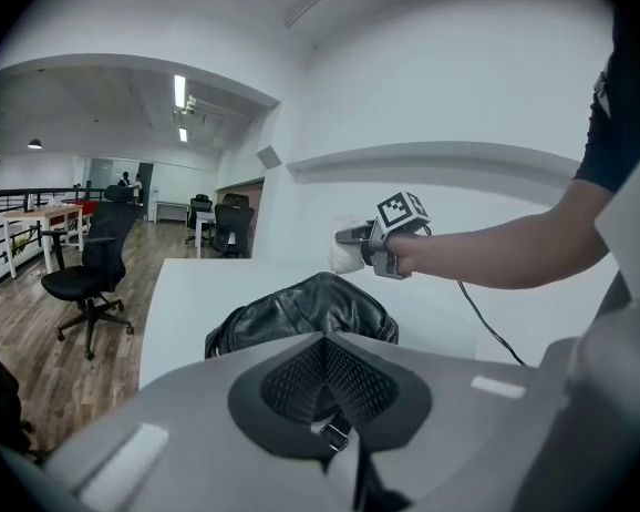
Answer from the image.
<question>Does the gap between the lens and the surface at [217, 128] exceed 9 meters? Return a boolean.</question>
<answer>false</answer>
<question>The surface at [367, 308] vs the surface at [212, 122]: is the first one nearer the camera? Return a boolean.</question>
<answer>true</answer>
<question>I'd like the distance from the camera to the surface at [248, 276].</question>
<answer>about 0.652 meters</answer>
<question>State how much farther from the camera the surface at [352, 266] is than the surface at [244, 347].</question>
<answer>about 0.123 meters</answer>
